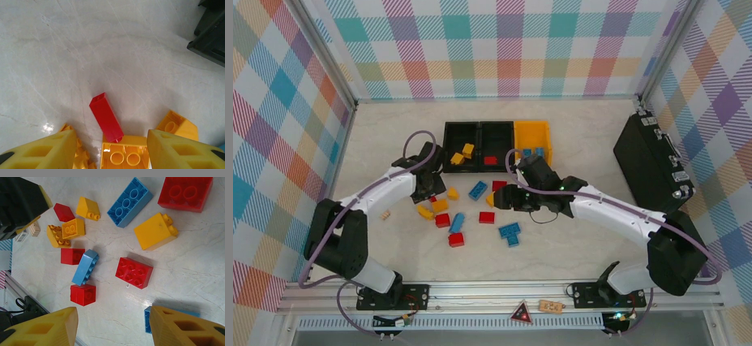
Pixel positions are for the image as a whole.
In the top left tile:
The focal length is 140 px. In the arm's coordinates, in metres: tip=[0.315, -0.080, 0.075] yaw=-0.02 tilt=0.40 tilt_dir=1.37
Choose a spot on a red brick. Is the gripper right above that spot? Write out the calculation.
Red brick: at (105, 118)
Going straight down, the gripper lands at: (109, 124)
Error right in the image ≈ -0.003 m
Error up in the image ≈ 0.006 m
Image right, in the arm's axes = (cos(yaw), sin(yaw)) = (cos(-0.02), sin(-0.02)) = (1.000, -0.020)
Image up, in the arm's axes = (-sin(yaw), cos(yaw)) = (0.020, 1.000)
Move = error right · image right + error up · image up = -0.003 · (1.000, -0.020) + 0.006 · (0.020, 1.000) = (-0.003, 0.006) m
New position = tip + move = (0.315, -0.080) + (-0.003, 0.006) = (0.312, -0.074) m
Length of the move = √((-0.003)² + 0.006²) = 0.007 m
Lined up (within 0.02 m)? 0.007 < 0.02, so yes
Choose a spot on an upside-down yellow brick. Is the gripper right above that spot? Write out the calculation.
Upside-down yellow brick: at (125, 153)
Going straight down, the gripper lands at: (109, 124)
Error right in the image ≈ 0.016 m
Error up in the image ≈ -0.033 m
Image right, in the arm's axes = (cos(yaw), sin(yaw)) = (cos(-0.02), sin(-0.02)) = (1.000, -0.020)
Image up, in the arm's axes = (-sin(yaw), cos(yaw)) = (0.020, 1.000)
Move = error right · image right + error up · image up = 0.016 · (1.000, -0.020) + (-0.033) · (0.020, 1.000) = (0.015, -0.033) m
New position = tip + move = (0.315, -0.080) + (0.015, -0.033) = (0.330, -0.113) m
Length of the move = √(0.015² + (-0.033)²) = 0.036 m
Lined up (within 0.02 m)? 0.036 ≥ 0.02, so no
